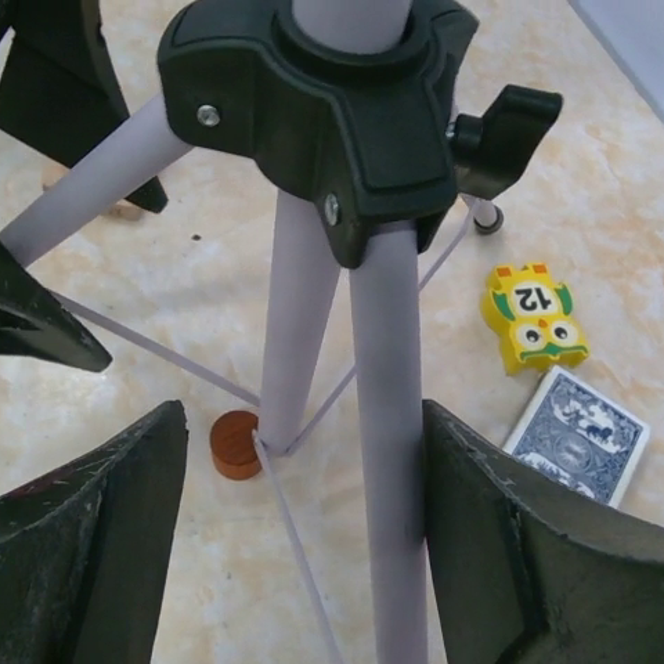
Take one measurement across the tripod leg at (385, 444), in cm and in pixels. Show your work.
Physical size ≈ 1.3 cm
Endpoints: (362, 445), (422, 443)
Size in pixels = √((422 - 362)² + (445 - 443)²) = 60 px
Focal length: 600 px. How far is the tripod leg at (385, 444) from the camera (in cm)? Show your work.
Distance from the camera = focal length × physical size / size in pixels = 600 × 1.3 / 60 = 13.0 cm
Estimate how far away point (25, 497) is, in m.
0.09
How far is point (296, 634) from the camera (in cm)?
28.5
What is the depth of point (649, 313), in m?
0.40
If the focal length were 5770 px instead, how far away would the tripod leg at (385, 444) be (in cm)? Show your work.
Distance from the camera = focal length × physical size / size in pixels = 5770 × 1.3 / 60 = 125.0 cm
